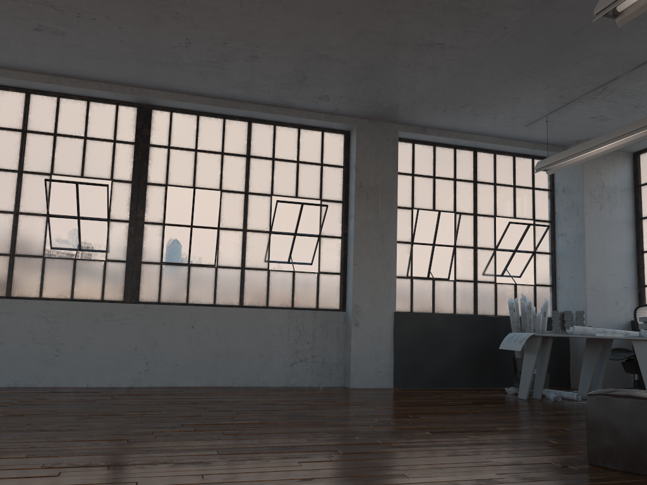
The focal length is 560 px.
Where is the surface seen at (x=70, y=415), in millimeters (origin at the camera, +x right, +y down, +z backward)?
(-1865, 1163, -4127)

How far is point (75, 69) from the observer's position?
5771 millimetres

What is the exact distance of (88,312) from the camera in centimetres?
596

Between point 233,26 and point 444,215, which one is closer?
point 233,26

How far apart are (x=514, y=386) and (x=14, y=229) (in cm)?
581

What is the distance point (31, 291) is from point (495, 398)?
16.5 feet

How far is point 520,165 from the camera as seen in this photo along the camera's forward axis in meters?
7.80

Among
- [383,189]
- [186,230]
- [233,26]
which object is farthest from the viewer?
[383,189]

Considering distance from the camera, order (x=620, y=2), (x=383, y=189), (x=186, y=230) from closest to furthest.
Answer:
(x=620, y=2)
(x=186, y=230)
(x=383, y=189)

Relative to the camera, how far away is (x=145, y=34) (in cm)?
503

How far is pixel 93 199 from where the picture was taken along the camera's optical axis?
6.00m

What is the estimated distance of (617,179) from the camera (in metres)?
7.50

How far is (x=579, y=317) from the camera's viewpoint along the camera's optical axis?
5.98 metres

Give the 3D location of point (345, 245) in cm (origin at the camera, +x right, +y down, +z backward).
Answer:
(28, -16, -691)

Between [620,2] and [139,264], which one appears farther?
[139,264]

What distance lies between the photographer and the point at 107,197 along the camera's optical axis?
601cm

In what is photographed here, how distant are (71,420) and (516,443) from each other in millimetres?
3036

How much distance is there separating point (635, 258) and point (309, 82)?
492cm

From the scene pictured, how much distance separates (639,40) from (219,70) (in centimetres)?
390

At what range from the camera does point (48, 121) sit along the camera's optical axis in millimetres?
6130

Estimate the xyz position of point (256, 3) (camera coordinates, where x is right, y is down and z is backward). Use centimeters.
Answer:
(-53, -204, -449)

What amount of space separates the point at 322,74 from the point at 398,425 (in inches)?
139
